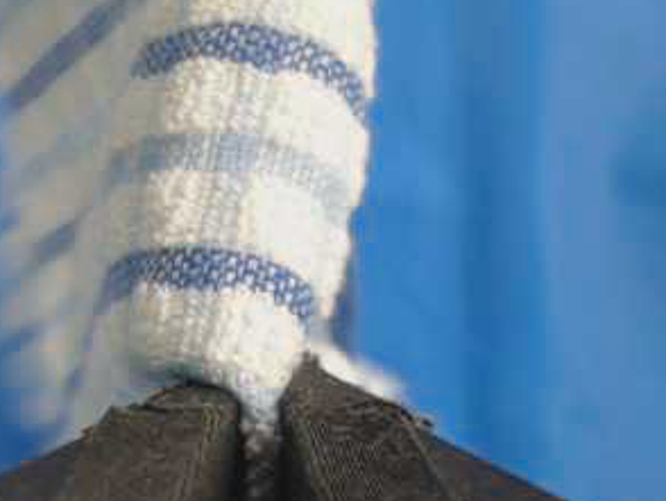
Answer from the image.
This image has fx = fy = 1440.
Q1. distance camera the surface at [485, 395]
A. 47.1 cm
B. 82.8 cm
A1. A

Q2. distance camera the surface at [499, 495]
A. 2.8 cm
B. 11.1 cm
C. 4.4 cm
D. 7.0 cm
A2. B

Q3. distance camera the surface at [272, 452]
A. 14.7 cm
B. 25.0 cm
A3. A

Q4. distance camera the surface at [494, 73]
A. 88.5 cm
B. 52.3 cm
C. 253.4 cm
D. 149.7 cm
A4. B

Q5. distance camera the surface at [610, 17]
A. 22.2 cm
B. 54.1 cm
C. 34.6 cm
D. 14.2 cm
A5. B

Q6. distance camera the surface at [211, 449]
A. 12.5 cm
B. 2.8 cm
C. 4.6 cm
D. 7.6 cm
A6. A

